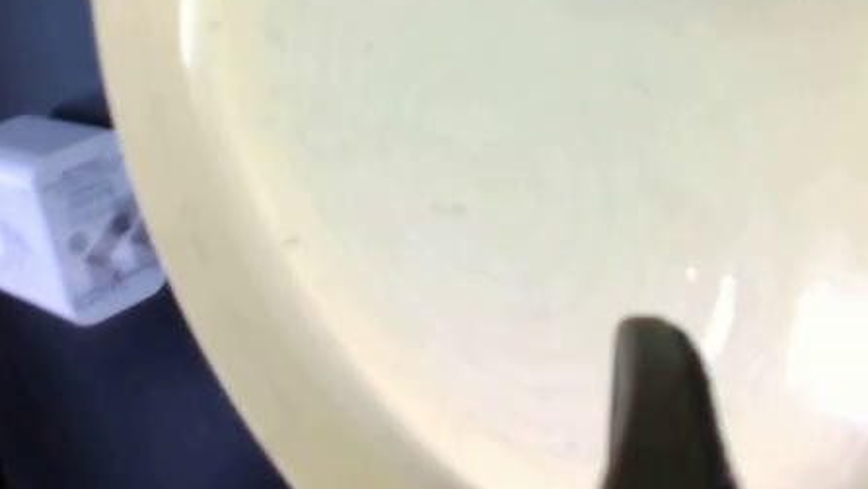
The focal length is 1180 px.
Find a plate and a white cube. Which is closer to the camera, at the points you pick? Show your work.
Plate: at (520, 34), depth: about 19.9 cm
White cube: at (61, 242), depth: about 30.3 cm
Comparison: 19.9 < 30.3
Answer: plate
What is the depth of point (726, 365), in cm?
19.0
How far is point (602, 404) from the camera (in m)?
0.215
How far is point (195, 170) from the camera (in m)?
0.264
